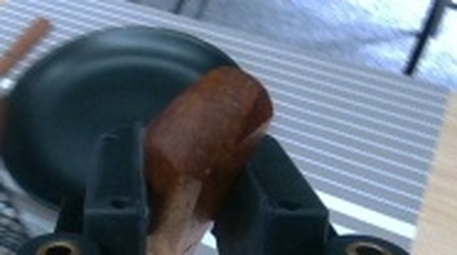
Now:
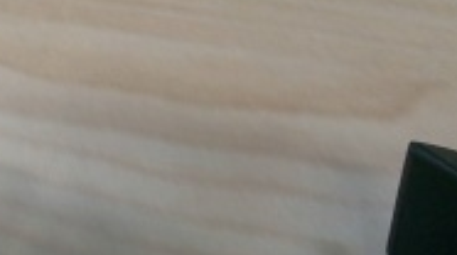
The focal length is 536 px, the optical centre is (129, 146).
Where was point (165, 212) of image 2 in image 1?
out of view
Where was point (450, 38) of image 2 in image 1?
out of view
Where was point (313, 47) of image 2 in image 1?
out of view
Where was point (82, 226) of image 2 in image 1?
out of view
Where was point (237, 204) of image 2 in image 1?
out of view
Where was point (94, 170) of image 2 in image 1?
out of view
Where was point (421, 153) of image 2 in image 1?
on the gripper
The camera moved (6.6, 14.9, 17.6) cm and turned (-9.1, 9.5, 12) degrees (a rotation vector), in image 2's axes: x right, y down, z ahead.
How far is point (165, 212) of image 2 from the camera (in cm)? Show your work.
In image 1: out of view, so can't triangulate
Estimated depth: about 12.2 cm
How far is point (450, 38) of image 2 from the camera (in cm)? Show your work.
In image 1: out of view, so can't triangulate
Estimated depth: about 13.9 cm
